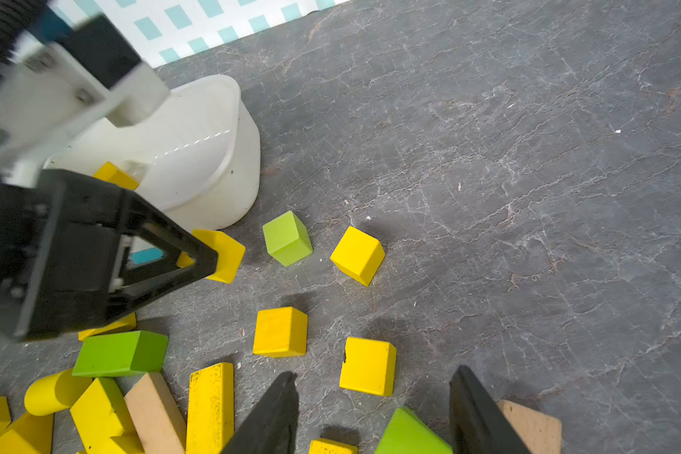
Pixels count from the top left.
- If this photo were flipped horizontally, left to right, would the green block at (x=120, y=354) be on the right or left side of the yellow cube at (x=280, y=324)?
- Right.
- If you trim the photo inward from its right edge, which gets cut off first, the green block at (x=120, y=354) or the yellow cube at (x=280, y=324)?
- The yellow cube.
